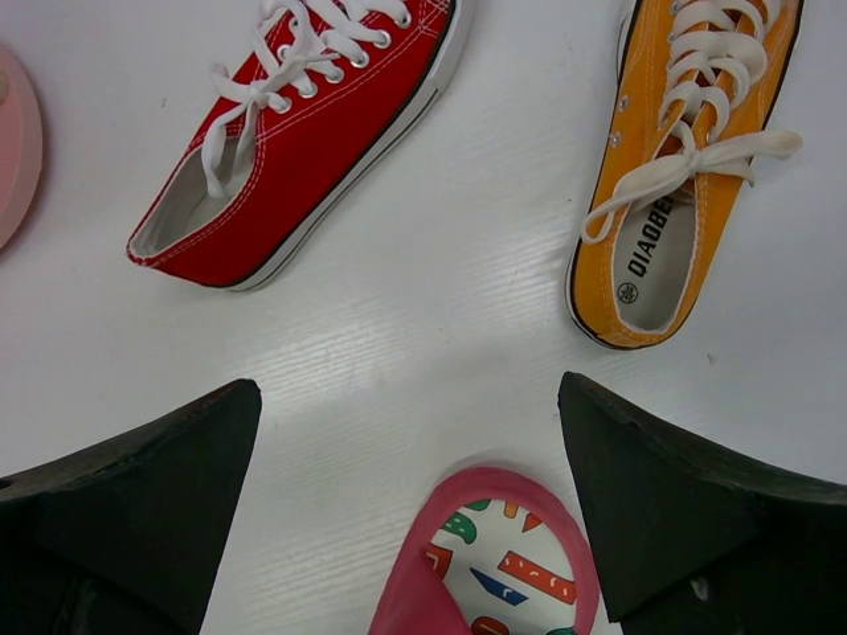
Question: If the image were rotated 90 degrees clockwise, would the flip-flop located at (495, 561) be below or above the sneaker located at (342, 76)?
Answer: Below

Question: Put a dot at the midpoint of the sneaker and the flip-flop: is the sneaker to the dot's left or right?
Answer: Left

